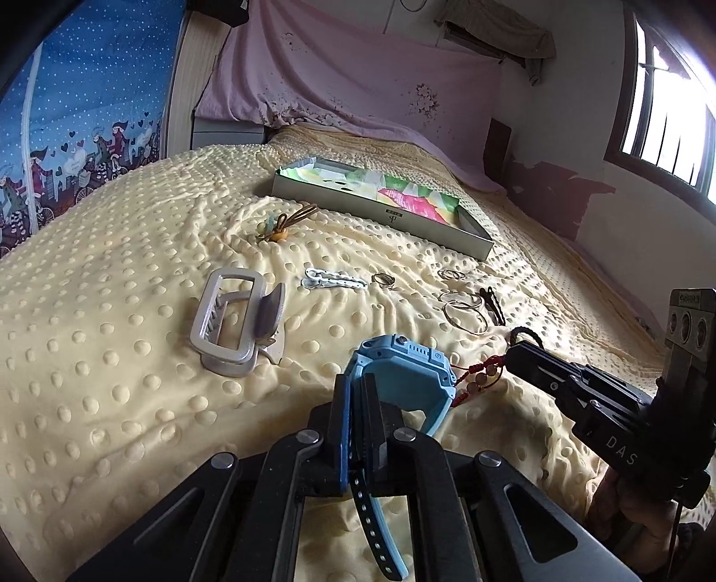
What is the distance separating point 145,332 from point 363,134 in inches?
53.73

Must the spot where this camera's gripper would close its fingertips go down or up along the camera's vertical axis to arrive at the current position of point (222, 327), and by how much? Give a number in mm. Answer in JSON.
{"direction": "up", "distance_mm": 25}

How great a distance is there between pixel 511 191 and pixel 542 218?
1.348ft

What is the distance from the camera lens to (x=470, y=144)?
1417 millimetres

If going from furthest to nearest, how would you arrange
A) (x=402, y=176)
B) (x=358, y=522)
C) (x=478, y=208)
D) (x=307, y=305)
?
1. (x=402, y=176)
2. (x=478, y=208)
3. (x=307, y=305)
4. (x=358, y=522)

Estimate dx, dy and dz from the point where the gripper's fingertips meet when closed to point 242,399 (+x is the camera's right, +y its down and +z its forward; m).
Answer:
(-0.059, 0.012, 0.003)

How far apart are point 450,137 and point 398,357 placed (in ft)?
5.88

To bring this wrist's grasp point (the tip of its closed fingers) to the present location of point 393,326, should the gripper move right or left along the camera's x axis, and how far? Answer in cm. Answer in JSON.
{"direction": "right", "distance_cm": 3.0}

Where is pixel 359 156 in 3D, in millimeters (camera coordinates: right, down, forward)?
(26, -647, 1013)

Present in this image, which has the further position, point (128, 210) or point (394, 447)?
point (128, 210)

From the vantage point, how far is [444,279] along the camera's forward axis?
31.5cm

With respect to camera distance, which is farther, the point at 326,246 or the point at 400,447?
the point at 326,246

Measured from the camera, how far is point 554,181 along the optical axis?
1.07 m

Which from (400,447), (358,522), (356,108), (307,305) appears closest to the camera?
(400,447)

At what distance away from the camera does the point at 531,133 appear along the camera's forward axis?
4.004 feet

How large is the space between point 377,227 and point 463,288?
0.14 meters

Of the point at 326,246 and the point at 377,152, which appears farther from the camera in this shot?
the point at 377,152

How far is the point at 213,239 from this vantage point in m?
0.23

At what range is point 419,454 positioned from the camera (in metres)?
0.07

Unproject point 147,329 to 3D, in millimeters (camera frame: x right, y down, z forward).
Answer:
(-124, 10, 133)

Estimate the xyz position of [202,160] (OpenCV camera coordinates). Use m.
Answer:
(-0.311, -0.313, 0.444)

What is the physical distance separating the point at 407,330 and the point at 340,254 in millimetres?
103

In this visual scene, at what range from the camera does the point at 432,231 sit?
0.37 m

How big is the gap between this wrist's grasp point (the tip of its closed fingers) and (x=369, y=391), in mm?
29

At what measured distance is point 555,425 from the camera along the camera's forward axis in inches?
6.33

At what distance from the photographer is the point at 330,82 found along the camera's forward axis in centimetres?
115.5

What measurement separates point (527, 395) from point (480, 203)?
1261 millimetres
